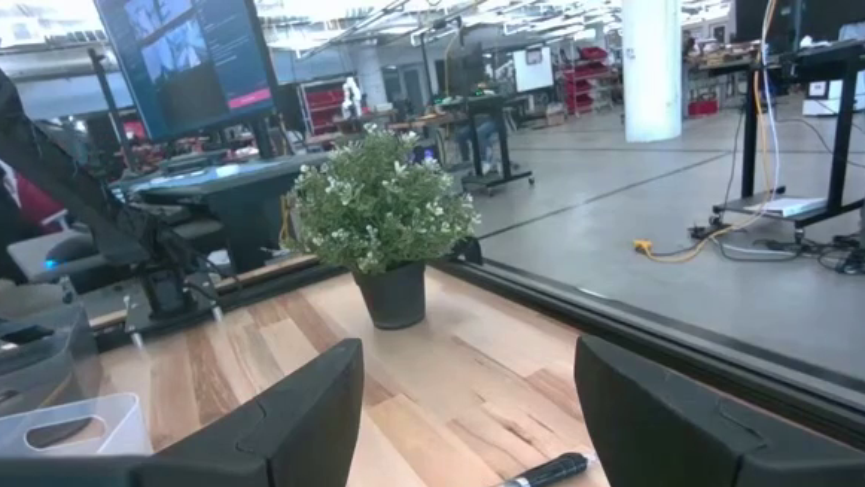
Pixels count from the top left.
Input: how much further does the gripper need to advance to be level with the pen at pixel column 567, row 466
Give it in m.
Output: 0.151 m
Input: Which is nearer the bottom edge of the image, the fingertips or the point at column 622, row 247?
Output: the fingertips
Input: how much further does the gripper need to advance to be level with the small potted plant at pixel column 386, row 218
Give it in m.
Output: 0.360 m
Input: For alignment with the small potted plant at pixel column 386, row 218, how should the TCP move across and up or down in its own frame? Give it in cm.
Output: 4.6 cm to the left, then 6.2 cm down
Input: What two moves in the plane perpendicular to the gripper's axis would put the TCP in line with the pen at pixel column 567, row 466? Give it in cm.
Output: 8.3 cm to the right, then 17.3 cm down
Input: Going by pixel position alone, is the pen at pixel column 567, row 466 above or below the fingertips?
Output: below
